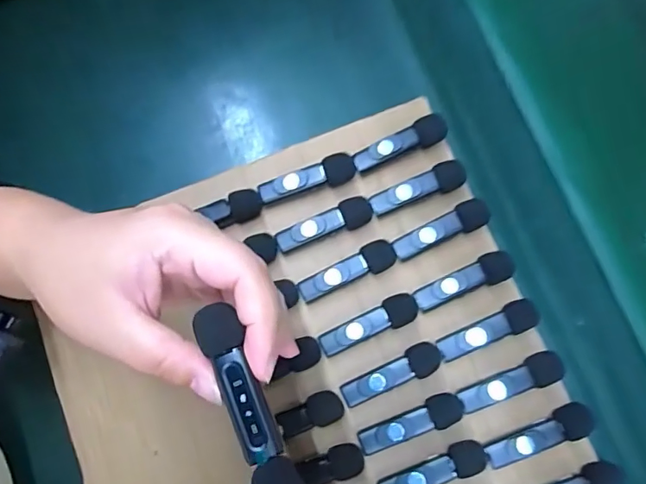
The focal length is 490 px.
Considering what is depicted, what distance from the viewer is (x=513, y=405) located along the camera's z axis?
29.1 centimetres

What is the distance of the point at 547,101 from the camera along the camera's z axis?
1.261ft

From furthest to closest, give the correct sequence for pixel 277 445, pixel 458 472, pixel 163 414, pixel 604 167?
1. pixel 604 167
2. pixel 163 414
3. pixel 458 472
4. pixel 277 445

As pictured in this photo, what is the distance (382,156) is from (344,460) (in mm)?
193

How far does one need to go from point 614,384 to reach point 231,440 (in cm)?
24.5

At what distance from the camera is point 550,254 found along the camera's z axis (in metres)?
0.319

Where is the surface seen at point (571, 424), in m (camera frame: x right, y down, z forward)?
(0.147, 0.109, 0.278)

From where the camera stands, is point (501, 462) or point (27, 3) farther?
point (27, 3)

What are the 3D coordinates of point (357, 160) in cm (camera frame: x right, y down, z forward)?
(2.3, -5.2, 32.7)

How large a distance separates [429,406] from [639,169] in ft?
0.803

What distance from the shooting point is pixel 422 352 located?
29.1cm

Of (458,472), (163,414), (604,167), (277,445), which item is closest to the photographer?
(277,445)

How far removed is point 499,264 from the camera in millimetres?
301

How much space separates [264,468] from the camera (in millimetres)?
179

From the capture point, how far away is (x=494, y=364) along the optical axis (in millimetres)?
297

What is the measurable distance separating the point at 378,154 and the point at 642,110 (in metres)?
0.222

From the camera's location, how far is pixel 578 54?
1.323ft

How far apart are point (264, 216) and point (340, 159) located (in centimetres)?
6.3

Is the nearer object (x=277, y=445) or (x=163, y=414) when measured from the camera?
(x=277, y=445)

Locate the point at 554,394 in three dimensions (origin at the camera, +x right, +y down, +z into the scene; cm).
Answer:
(14.1, 9.4, 28.8)

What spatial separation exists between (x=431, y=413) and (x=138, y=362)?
0.575ft

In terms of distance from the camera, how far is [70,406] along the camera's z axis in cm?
30.0
